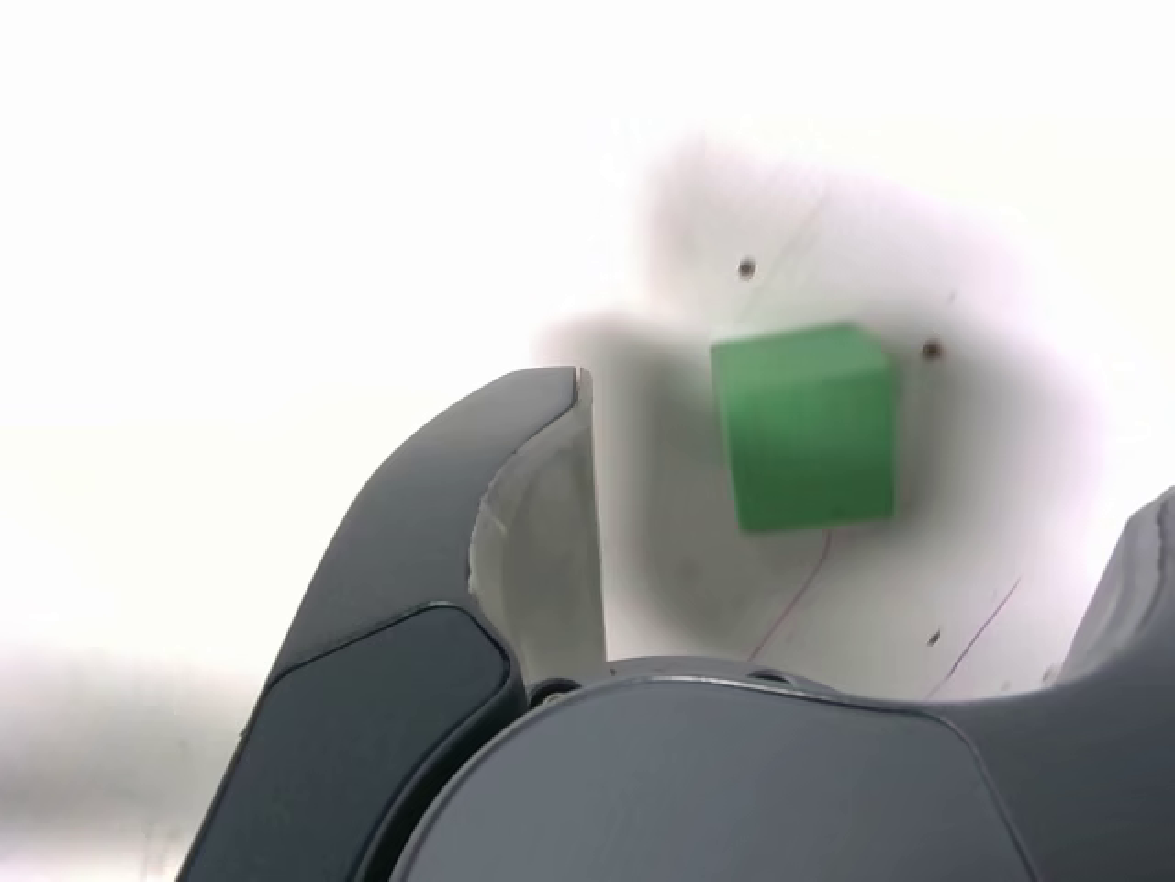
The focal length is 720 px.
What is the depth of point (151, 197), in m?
0.20
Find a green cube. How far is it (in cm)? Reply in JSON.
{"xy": [806, 425], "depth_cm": 17.7}
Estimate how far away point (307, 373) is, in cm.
22.3
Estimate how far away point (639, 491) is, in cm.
22.8
